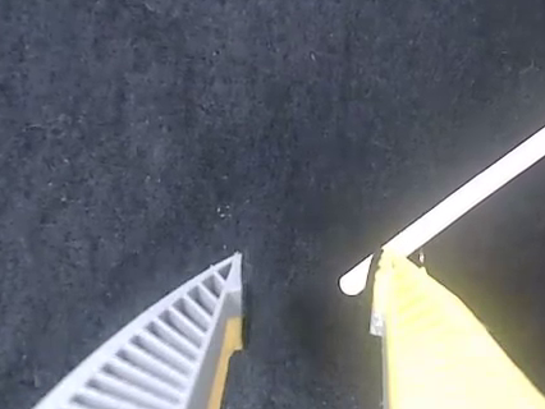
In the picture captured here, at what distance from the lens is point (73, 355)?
147 mm

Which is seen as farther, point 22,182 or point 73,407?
point 22,182

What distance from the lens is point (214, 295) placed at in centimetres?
11.5

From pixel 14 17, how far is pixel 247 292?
0.090 m

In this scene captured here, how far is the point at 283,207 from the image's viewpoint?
0.147 m

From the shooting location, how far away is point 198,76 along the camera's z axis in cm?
14.7

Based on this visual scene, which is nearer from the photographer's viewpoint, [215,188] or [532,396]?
[532,396]

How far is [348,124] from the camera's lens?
0.479 feet

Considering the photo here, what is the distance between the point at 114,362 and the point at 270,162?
67 mm

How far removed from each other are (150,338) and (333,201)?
0.063 m

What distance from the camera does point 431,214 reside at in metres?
0.146

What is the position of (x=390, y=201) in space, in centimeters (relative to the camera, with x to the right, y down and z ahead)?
(3.0, -0.1, 14.6)

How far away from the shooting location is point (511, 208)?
0.476 feet

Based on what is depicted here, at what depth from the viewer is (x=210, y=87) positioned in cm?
14.7

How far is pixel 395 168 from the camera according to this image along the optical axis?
0.146 m

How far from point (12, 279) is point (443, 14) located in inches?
4.97

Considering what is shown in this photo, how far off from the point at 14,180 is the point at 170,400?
86 millimetres

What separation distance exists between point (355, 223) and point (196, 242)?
0.132 feet

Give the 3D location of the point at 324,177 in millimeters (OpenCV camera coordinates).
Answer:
(13, -7, 146)

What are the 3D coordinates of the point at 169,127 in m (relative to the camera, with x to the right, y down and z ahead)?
(-0.026, -0.019, 0.147)
